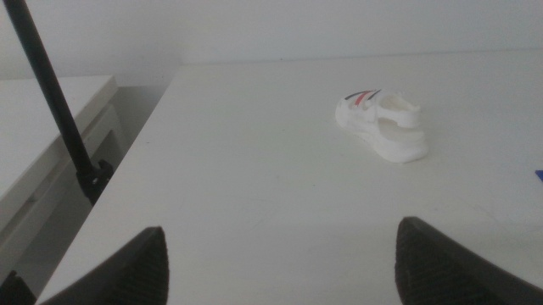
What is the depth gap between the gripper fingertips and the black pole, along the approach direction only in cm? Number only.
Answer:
32.7
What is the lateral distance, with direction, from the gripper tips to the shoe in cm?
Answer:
11.5 to the right
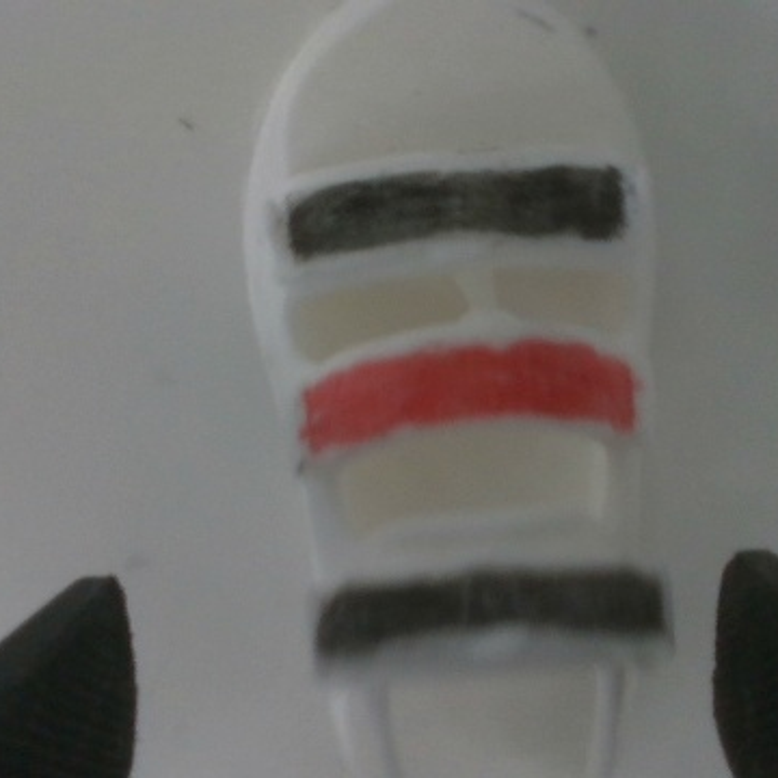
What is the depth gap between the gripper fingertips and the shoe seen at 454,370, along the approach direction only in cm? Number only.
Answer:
1.9
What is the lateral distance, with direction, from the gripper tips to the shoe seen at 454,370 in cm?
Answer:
0.3 to the right
